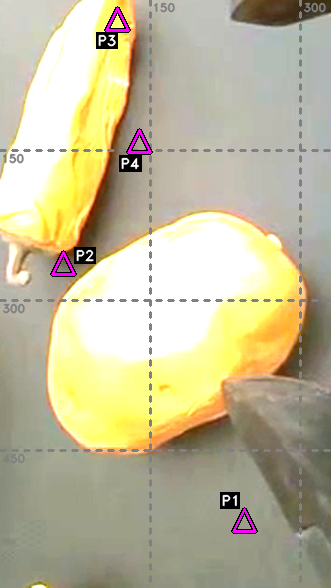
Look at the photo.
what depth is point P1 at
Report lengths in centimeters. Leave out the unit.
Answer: 20.7
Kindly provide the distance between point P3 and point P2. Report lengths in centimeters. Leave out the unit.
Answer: 10.6
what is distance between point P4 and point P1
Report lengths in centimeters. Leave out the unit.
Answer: 15.2
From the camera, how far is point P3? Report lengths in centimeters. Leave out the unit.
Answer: 24.5
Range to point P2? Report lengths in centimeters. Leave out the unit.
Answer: 25.6
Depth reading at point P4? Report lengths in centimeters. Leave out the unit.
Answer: 25.1
